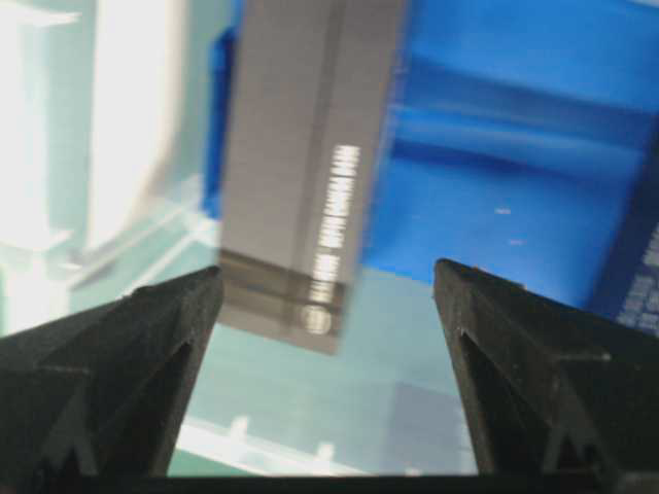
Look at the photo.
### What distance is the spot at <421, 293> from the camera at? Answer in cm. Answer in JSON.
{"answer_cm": 35}

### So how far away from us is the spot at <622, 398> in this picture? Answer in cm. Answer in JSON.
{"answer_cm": 8}

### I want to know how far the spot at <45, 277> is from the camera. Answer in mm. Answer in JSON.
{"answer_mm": 229}

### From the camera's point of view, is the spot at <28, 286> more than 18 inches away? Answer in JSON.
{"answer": false}

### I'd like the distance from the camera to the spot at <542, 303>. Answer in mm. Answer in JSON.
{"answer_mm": 119}

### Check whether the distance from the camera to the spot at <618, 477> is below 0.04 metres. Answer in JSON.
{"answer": false}

